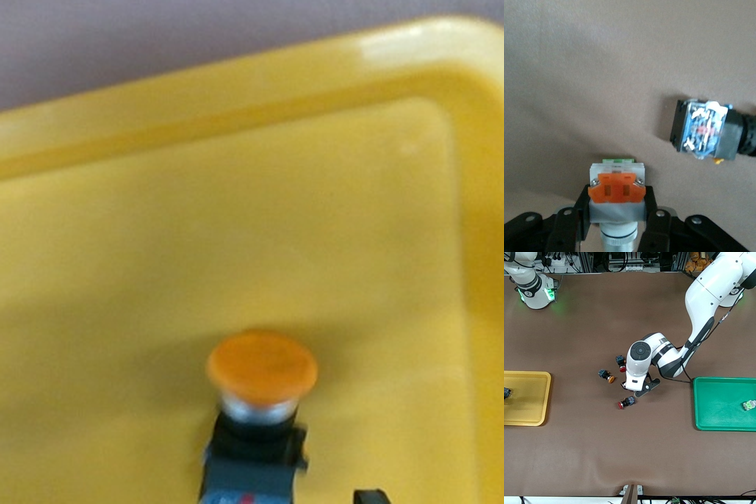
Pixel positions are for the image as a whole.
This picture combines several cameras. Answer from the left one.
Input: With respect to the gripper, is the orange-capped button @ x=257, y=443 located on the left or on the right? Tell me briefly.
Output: Right.
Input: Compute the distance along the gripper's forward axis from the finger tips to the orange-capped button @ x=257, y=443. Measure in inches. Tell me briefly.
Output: Estimated 2.2 in.
